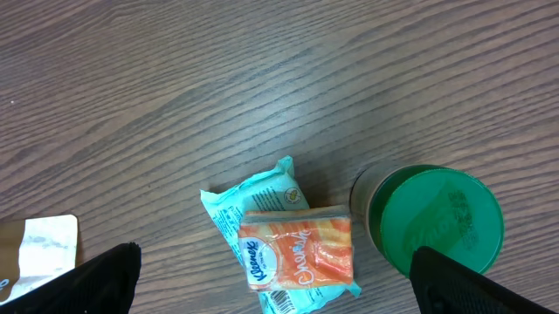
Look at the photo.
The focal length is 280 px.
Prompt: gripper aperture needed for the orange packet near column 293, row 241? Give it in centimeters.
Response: 7 cm.

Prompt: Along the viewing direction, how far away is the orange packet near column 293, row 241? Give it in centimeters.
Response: 19 cm.

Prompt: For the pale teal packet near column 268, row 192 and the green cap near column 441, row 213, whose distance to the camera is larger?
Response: The pale teal packet.

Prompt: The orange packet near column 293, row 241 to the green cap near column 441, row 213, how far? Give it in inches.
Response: 4 in.

